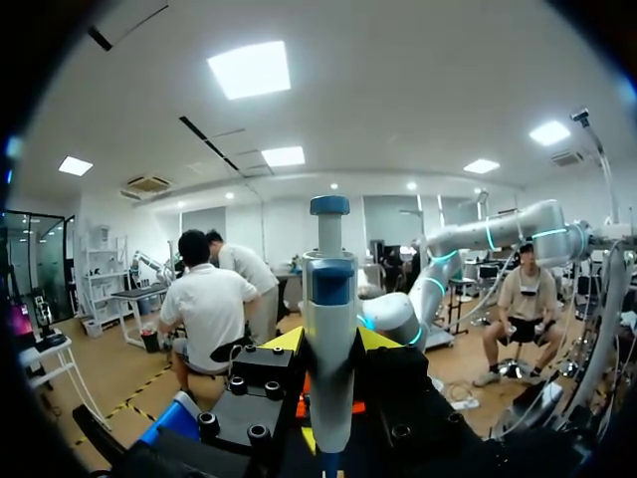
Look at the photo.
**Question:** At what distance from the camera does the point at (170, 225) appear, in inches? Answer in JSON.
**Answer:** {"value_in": 190.8}

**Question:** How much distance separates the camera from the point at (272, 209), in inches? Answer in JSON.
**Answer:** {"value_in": 207.8}

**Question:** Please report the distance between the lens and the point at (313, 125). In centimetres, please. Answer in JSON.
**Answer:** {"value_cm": 219.4}

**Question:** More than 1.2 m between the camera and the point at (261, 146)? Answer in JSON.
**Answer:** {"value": true}

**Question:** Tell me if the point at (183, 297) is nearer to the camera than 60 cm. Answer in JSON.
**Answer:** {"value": false}

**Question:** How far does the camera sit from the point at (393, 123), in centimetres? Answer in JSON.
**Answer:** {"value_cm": 217.0}

